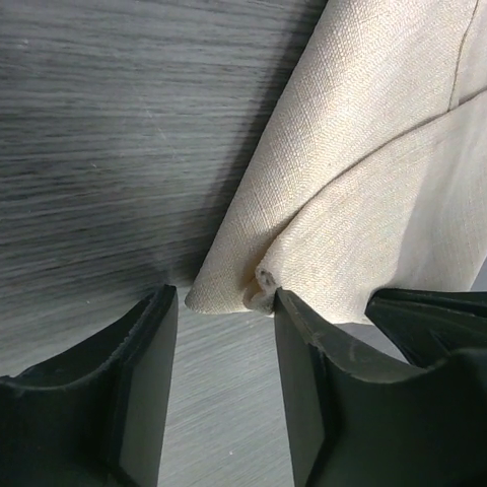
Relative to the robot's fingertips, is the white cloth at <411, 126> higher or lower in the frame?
higher
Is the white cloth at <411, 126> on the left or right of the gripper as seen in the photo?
right
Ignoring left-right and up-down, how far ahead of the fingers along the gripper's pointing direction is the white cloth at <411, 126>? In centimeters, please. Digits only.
7.9
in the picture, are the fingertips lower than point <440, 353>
no
